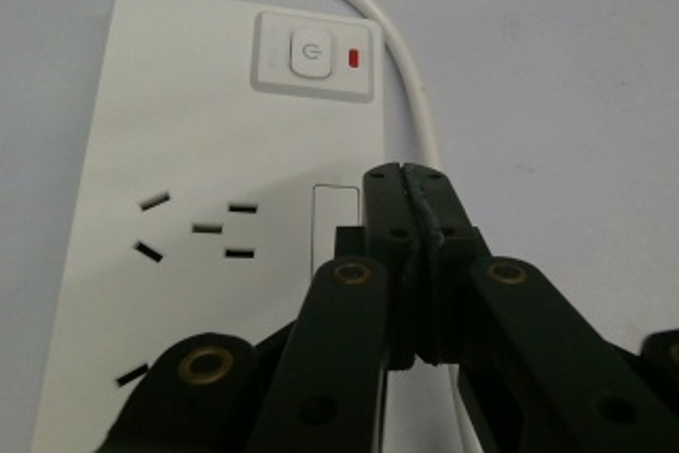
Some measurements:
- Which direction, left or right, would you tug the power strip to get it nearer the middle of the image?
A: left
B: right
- B: right
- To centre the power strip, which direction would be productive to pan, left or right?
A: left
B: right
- A: left
